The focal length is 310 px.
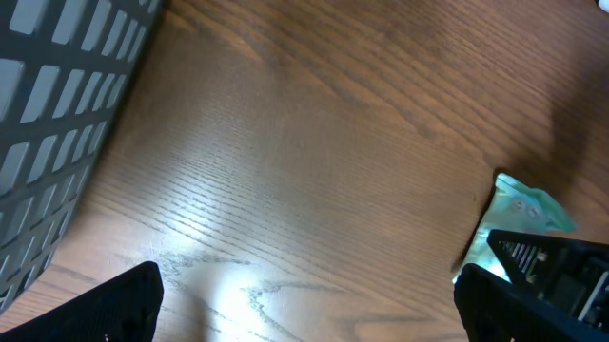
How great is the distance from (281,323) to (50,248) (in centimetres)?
22.4

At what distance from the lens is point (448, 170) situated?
1.042ft

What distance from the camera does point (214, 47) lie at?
266 mm

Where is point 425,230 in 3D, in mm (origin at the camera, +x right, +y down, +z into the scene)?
(127, 63, 329)

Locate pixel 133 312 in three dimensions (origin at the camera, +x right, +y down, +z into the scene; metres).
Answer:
(-0.049, 0.039, 0.086)

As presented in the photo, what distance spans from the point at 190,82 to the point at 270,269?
0.640 feet

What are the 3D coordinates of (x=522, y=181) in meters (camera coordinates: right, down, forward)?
(0.234, 0.011, 0.332)

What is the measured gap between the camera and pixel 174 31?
25.9cm

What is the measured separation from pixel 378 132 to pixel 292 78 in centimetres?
9.7

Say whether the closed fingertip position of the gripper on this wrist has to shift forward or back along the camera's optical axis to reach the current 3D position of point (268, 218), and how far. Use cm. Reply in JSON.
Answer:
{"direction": "forward", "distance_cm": 20.9}

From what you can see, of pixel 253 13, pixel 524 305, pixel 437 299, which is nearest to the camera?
pixel 524 305

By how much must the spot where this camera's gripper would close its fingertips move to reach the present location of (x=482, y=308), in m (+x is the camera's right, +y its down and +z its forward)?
(0.047, 0.002, -0.015)

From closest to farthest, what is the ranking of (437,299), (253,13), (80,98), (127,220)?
(80,98) < (253,13) < (127,220) < (437,299)

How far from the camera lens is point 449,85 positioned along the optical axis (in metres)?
0.30

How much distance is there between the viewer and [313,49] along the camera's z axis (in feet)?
0.91

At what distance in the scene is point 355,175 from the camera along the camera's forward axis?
0.31 meters

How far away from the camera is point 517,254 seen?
0.27 metres

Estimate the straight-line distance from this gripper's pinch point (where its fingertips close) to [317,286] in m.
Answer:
0.25

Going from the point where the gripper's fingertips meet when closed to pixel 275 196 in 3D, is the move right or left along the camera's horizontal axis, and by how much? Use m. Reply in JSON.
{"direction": "left", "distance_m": 0.029}

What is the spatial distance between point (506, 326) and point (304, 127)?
23.7 centimetres

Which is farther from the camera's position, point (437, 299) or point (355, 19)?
point (437, 299)

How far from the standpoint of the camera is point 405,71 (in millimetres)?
291

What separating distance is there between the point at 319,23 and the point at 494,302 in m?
0.26

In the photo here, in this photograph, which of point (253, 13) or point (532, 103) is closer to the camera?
point (253, 13)

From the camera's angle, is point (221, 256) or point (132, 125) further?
point (221, 256)

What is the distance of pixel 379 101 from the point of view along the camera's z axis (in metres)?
0.29

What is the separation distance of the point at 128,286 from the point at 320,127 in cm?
22.9
